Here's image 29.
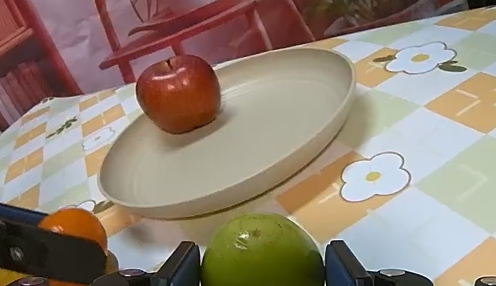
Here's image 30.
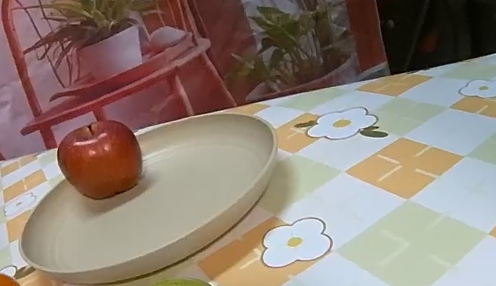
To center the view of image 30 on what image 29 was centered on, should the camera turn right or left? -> left
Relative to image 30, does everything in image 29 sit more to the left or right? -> right
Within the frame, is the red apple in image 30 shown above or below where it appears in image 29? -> below
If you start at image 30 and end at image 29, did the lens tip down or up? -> down
